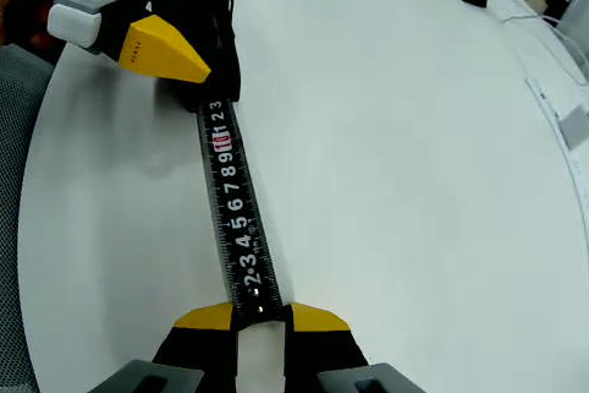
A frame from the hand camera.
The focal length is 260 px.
How wide should I open the fingers to get around the black plastic tape measure located at (247, 261) (centimeters)? Just the number. 2.2
Looking at this photo, what's the depth of the black plastic tape measure located at (247, 261) (centimeters)? Just the number. 11.4
